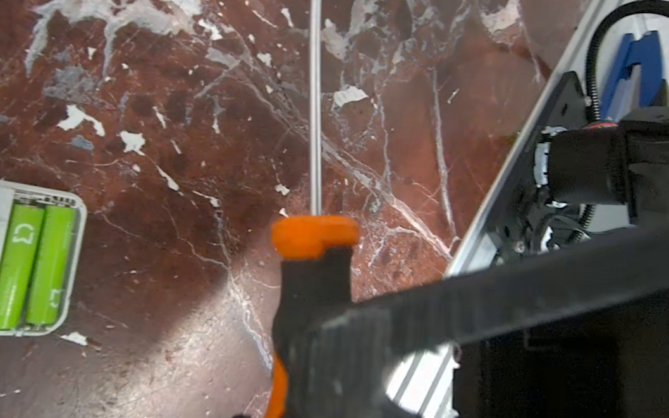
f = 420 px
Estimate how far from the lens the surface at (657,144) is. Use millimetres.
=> 303
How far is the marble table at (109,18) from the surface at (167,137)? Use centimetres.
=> 5.3
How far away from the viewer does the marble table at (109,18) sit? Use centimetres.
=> 18.0
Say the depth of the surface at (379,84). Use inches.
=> 11.1
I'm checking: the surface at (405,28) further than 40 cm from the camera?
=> No.
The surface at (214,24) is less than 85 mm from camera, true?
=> No.
